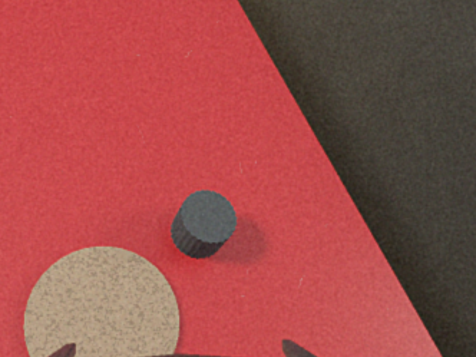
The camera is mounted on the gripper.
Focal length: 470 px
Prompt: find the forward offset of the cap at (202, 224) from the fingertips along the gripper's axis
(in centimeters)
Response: 15.3 centimeters ahead.

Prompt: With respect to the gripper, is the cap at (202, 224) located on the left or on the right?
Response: It's right for the cap at (202, 224).

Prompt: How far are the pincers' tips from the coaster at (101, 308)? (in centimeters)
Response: Around 14.6 centimeters to the coaster at (101, 308).

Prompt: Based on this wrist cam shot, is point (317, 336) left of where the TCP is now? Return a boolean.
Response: False

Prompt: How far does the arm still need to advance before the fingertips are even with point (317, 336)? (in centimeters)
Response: Point (317, 336): 16.2 centimeters.

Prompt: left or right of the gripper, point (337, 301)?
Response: Right for point (337, 301).

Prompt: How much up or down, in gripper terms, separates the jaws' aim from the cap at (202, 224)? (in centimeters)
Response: You need 1.9 centimeters up.

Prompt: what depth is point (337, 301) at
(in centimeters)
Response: Around 34.1 centimeters.

